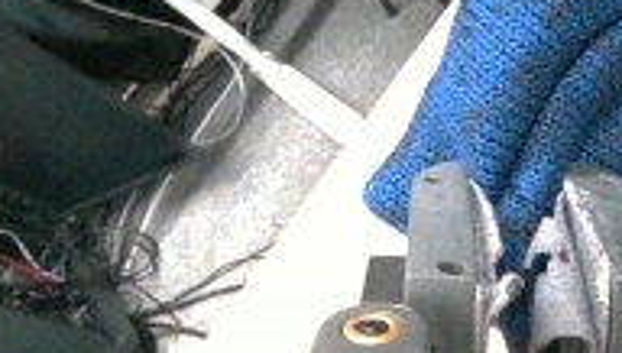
Distance of point (111, 160) from the lens?
[A] 3.7 m [B] 1.8 m [C] 0.9 m
B

Find the distance between point (37, 225) and the camera.
[A] 2.0 m [B] 1.0 m
A

Distance of point (251, 186) from the lens?
[A] 1.7 m [B] 10.6 m [C] 5.8 m [D] 3.1 m
A

Depth estimate for point (299, 14), please.
[A] 1.9 m [B] 1.2 m [C] 4.7 m [D] 3.0 m
A

